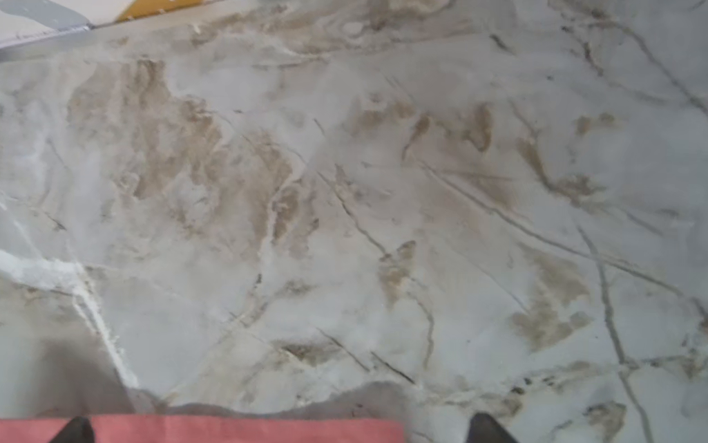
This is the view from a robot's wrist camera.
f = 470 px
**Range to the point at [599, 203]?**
It's about 17.5 cm away.

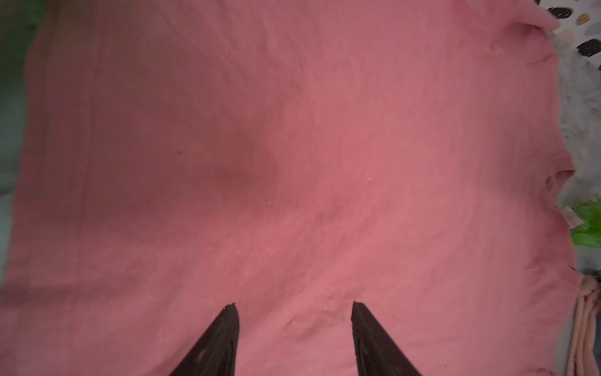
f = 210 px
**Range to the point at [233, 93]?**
It's about 16.6 cm away.

